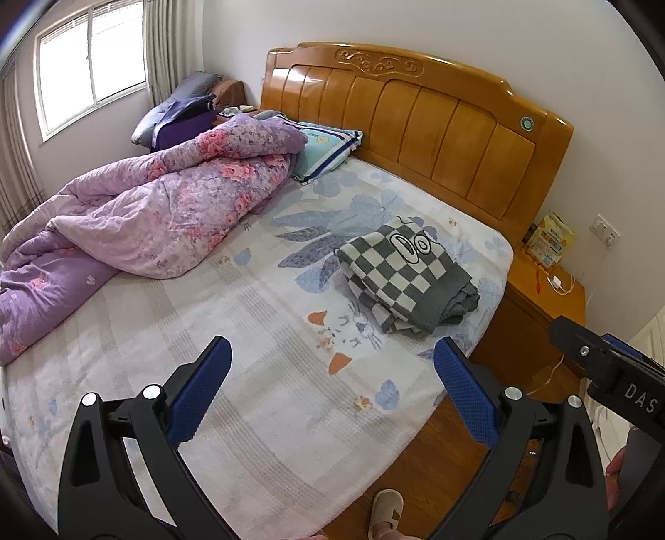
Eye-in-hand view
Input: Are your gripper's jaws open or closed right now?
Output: The gripper is open.
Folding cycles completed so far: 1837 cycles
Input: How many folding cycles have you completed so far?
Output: 1837 cycles
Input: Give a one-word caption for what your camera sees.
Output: Bedroom
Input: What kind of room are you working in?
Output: A bedroom
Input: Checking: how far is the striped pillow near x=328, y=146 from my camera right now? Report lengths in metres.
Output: 1.118 metres or so.
